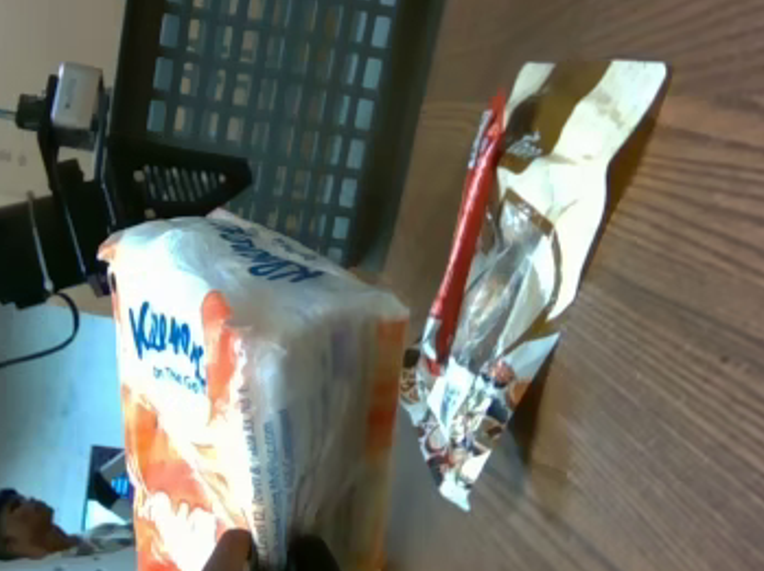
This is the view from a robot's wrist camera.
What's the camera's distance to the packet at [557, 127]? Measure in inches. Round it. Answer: About 13 inches from the camera.
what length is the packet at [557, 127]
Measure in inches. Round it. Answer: 9 inches end to end.
